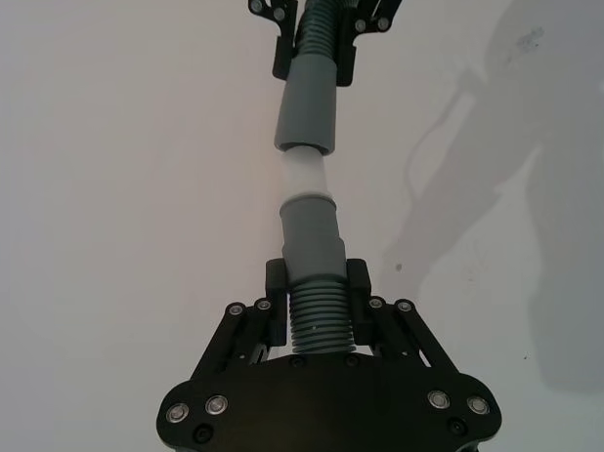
| the spot at pixel column 223, row 384-to-spot at pixel column 293, row 61 depth gap | 5 cm |
| range to the spot at pixel column 309, row 414 | 9 cm |
| the spot at pixel column 346, row 389 camera depth | 9 cm |
| d(the spot at pixel column 222, row 376, the spot at pixel column 346, row 389) | 3 cm |
| measured depth of the spot at pixel column 222, row 376 | 10 cm |
| sensor-to-spot at pixel column 203, row 394 distance | 9 cm |
| the spot at pixel column 396, row 410 depth | 9 cm |
